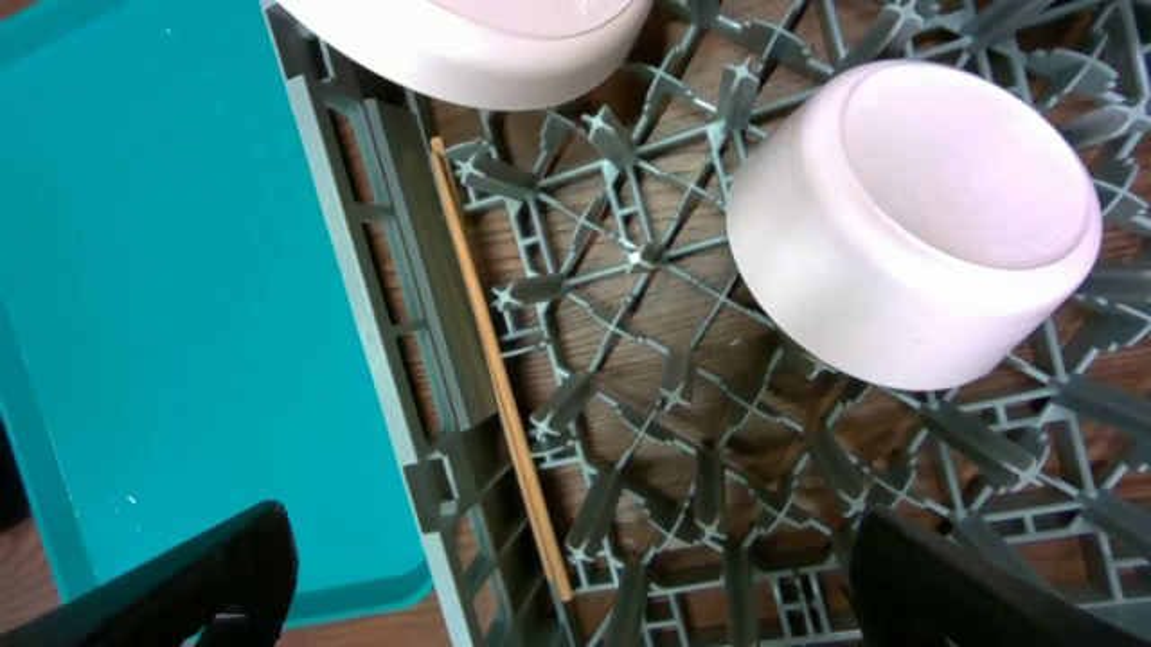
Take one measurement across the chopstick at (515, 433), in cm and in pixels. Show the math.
Physical size ≈ 25.1 cm
Opposite edges: (430, 139), (564, 602)
Size in the image = √((564 - 430)² + (602 - 139)²) = 482 px
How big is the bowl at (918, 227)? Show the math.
Physical size ≈ 11.0 cm
Opposite edges: (794, 340), (1028, 106)
Size in the image = √((1028 - 794)² + (340 - 106)²) = 331 px
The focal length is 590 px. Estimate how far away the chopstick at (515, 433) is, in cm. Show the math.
Depth = focal length × physical size / size in the image = 590 × 25.1 / 482 = 30.7 cm
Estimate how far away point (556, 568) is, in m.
0.303
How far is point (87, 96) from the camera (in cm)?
37.0
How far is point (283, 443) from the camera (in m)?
0.365
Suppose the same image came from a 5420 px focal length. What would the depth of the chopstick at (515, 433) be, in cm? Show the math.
Depth = focal length × physical size / size in the image = 5420 × 25.1 / 482 = 282.2 cm
